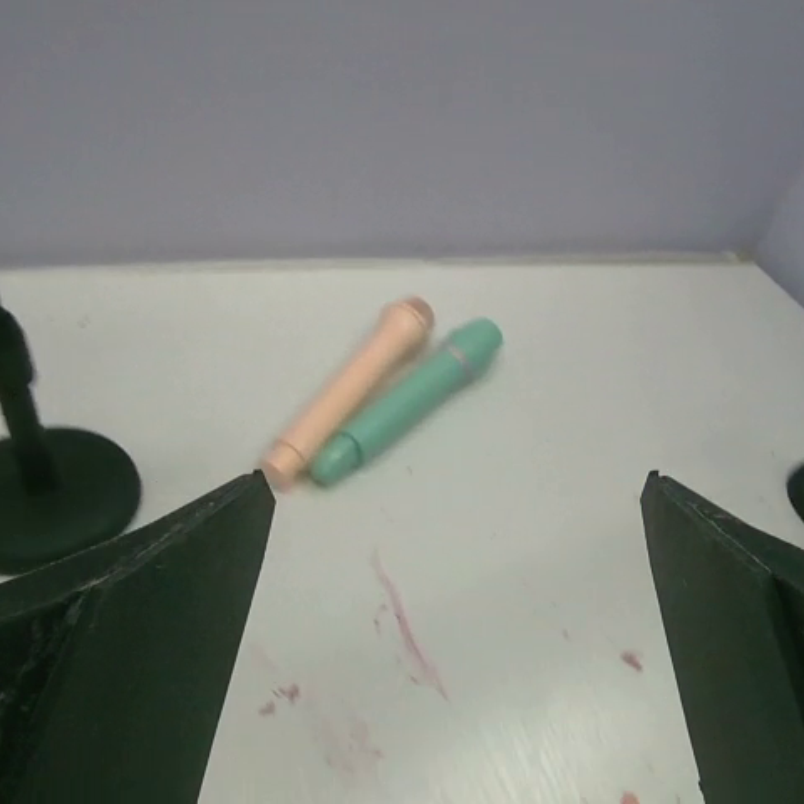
- How far should you strafe to line up with the peach microphone?
- 2.4 inches to the left
- How far to the left or right of where the gripper is pointing is the stand at (41, 494)?
- 10.6 inches to the left
- Along the gripper's pointing direction, how far is the fingertip plane from the peach microphone?
- 13.9 inches
- how far do the fingers have to go forward to get to the stand at (41, 494)
- 5.4 inches
